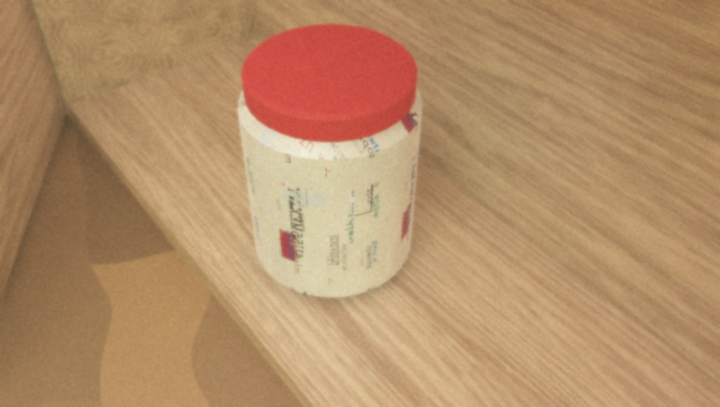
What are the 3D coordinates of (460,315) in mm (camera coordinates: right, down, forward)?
(52, 58, 361)

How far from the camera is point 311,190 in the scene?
0.312m

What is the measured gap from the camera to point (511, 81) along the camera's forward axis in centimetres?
35.8

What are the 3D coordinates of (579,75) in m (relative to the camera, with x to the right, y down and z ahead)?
(0.101, -0.059, 0.321)

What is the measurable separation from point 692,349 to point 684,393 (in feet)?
0.071

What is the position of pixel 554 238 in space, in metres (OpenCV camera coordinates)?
(0.106, 0.019, 0.382)

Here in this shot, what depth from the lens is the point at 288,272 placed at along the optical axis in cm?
35.7

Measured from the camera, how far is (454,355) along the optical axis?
0.343 m

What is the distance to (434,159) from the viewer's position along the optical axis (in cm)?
44.2

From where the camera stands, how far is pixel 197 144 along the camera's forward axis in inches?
18.24

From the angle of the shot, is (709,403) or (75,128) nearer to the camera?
(709,403)

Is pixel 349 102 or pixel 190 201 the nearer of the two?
pixel 349 102

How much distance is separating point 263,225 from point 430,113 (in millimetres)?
136

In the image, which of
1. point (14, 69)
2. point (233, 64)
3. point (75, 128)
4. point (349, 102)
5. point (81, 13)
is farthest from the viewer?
point (233, 64)

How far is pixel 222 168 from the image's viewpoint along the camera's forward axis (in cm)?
44.6

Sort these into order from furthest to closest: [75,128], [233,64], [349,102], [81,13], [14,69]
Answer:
[233,64] > [75,128] > [81,13] > [14,69] > [349,102]

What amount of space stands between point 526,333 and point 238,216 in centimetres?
17.7

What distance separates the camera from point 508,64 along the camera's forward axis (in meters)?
0.355

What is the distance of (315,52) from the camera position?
325mm

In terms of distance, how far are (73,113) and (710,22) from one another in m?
0.402

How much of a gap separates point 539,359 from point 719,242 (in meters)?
0.099

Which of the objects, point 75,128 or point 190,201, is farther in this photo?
point 75,128

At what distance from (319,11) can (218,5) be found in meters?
0.095
